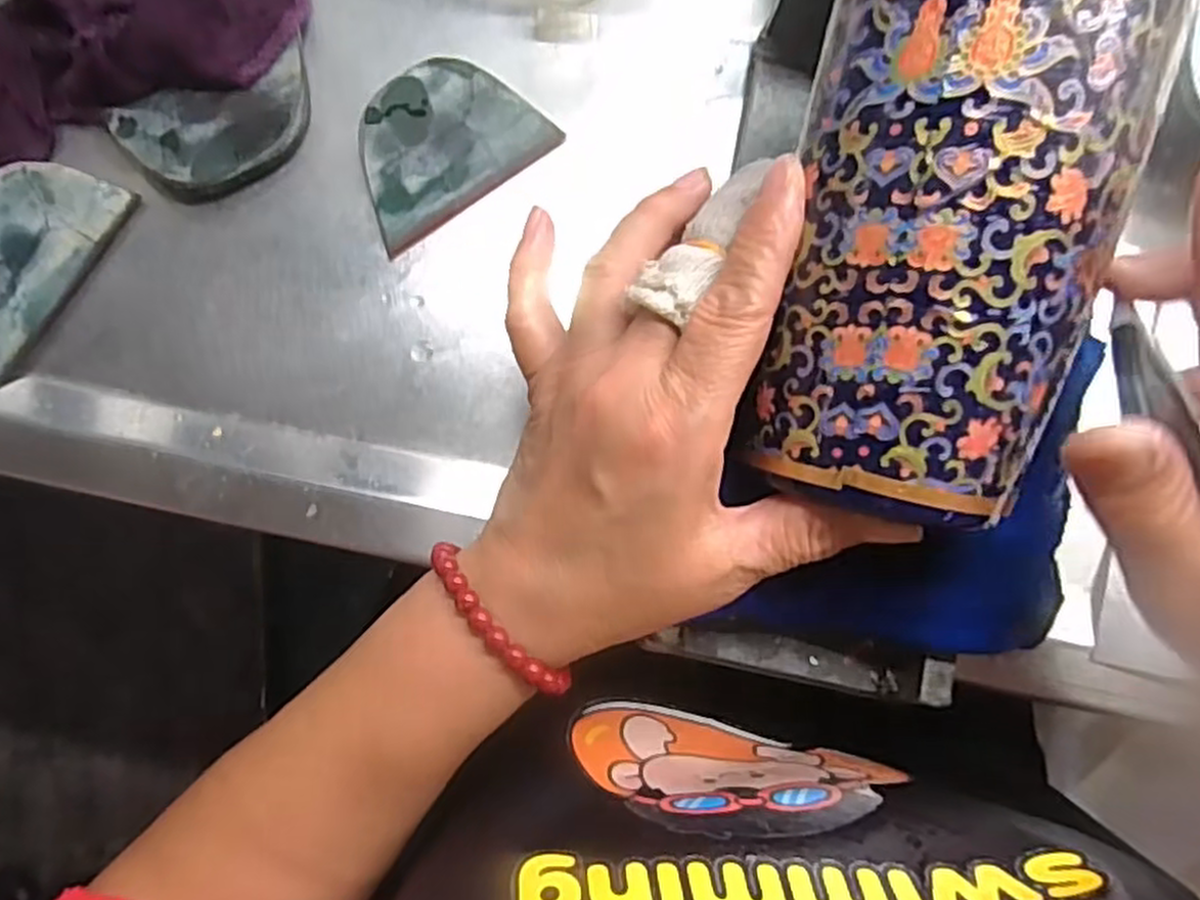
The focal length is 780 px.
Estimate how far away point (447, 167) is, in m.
0.32
